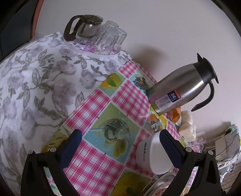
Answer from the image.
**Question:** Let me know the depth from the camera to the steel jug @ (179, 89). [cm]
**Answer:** 24.4cm

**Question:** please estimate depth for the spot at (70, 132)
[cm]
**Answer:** 16.0cm

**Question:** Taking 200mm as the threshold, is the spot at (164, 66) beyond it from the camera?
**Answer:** Yes

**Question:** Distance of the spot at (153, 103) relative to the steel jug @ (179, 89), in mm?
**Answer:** 117mm

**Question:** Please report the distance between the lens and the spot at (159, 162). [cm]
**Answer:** 16.3cm

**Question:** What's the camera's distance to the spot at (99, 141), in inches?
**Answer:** 7.3in

